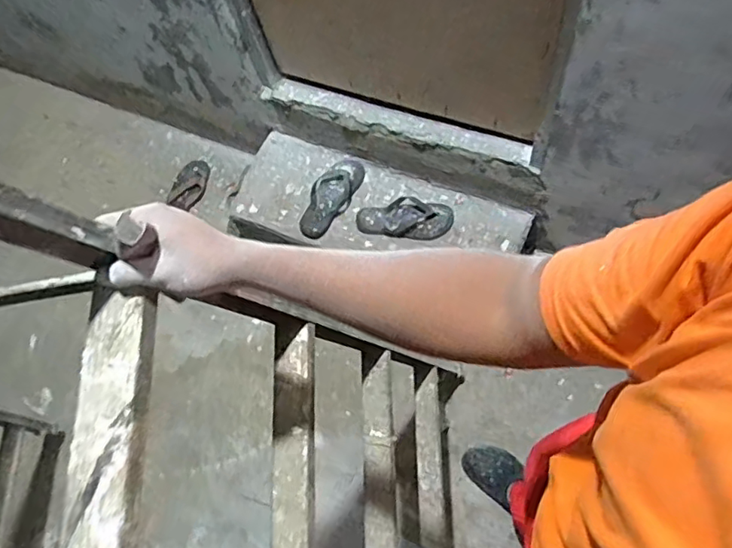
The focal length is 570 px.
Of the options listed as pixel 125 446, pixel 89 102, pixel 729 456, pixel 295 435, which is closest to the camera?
pixel 729 456

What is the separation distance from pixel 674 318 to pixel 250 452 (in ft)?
4.52

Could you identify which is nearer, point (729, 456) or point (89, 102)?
point (729, 456)

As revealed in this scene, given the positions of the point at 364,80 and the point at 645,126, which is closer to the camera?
the point at 645,126

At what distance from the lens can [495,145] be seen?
133.8 centimetres

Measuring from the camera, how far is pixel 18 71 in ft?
6.75

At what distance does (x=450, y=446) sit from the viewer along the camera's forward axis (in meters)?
1.45

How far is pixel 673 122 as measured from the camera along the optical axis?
962 millimetres

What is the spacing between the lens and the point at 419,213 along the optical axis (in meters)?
1.48

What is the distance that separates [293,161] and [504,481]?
102.6cm

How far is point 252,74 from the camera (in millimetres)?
1475

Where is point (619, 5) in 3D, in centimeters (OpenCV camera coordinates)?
(37.2, -39.4, 83.0)

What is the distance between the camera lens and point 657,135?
3.278 ft

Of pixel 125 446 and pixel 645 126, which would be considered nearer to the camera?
pixel 125 446

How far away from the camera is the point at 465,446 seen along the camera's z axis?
4.773 feet

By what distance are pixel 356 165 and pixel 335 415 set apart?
0.68 metres

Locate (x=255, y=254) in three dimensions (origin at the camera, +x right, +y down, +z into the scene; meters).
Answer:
(-0.095, -0.017, 0.487)

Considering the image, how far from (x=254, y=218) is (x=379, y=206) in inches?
13.76

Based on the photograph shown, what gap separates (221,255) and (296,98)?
1.11 meters

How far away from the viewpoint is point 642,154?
3.451ft

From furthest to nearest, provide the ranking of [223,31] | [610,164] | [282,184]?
[282,184] → [223,31] → [610,164]

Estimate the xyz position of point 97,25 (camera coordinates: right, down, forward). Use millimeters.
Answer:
(-753, -696, 1586)

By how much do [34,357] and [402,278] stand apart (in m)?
1.65
